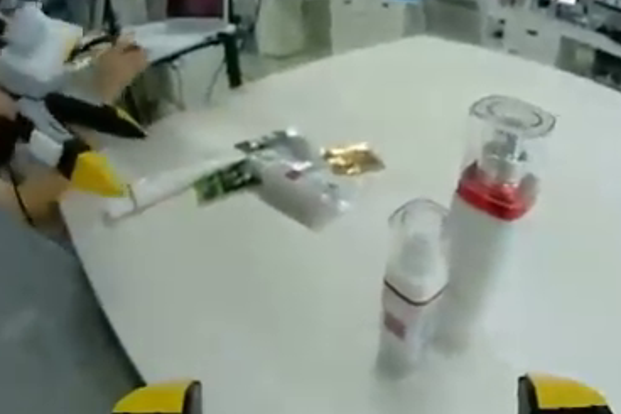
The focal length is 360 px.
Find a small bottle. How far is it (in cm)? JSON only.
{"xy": [417, 276], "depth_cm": 17.1}
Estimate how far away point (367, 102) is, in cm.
60.1
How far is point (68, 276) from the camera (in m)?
0.295
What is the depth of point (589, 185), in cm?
41.2
